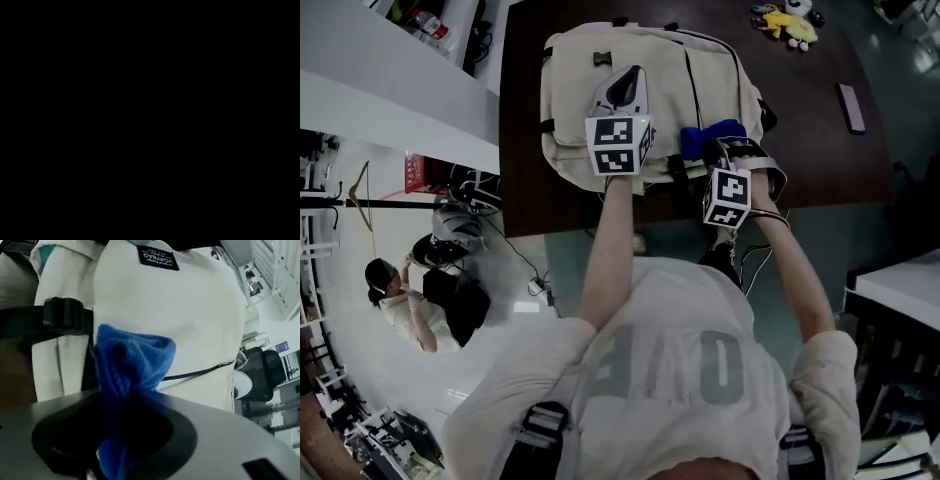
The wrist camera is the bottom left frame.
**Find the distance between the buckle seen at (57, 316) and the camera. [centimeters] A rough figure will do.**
8 cm.

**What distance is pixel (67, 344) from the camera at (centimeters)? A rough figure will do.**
9 cm.

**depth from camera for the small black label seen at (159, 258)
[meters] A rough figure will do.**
0.11 m.

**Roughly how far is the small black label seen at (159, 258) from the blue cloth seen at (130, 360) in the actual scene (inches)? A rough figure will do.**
4 in.

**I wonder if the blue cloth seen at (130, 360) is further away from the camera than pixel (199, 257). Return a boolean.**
False

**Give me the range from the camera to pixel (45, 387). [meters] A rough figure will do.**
0.09 m.

